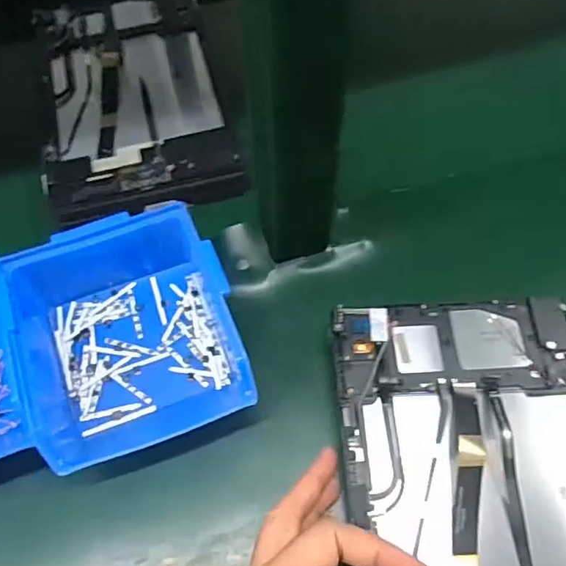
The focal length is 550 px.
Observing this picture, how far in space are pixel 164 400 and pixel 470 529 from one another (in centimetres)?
19.7

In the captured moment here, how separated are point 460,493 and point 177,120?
346 mm

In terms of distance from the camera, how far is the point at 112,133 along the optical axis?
17.83 inches

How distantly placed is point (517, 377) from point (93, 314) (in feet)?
0.92

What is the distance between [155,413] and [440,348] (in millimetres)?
187

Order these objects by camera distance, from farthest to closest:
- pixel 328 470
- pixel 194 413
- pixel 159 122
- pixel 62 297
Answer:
pixel 159 122, pixel 62 297, pixel 194 413, pixel 328 470

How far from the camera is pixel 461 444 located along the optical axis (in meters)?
0.30

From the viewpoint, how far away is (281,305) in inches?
15.29

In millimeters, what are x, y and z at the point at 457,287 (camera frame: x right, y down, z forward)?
(174, 5, 554)

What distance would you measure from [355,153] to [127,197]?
0.27 m

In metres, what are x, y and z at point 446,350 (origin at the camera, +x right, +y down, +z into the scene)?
(0.102, 0.043, 0.344)

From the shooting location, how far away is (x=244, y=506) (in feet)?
1.09

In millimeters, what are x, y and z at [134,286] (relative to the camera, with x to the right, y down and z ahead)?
(-107, 3, 389)

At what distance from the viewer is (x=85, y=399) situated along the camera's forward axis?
0.35 m

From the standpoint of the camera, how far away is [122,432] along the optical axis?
13.29 inches

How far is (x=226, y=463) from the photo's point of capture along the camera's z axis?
337 mm

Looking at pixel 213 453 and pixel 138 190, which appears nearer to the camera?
pixel 213 453

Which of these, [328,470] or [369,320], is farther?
[369,320]

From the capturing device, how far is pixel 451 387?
0.33 metres

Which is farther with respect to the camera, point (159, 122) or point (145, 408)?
point (159, 122)

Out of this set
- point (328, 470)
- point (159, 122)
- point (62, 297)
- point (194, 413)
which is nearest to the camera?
point (328, 470)

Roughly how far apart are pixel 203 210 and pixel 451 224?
0.27 meters

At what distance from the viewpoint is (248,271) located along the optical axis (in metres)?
0.39
